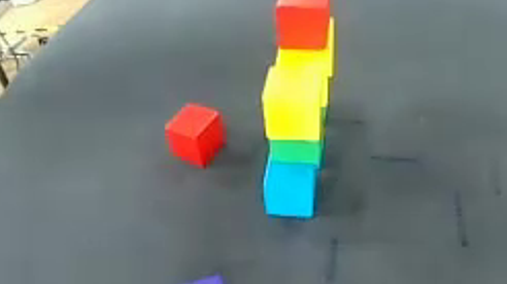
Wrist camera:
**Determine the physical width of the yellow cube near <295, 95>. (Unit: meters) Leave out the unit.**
0.03

